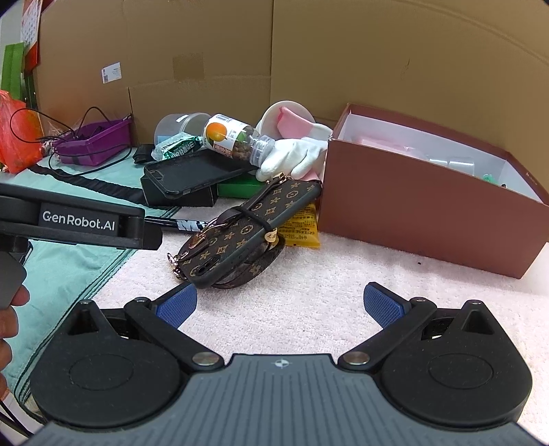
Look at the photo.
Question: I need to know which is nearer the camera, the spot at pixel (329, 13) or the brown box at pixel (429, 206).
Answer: The brown box at pixel (429, 206).

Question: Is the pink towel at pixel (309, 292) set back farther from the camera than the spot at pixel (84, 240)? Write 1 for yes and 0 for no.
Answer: 1

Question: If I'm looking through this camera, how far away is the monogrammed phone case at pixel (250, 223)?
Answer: 21.7 cm.

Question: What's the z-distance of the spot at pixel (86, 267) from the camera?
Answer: 21.7 cm.

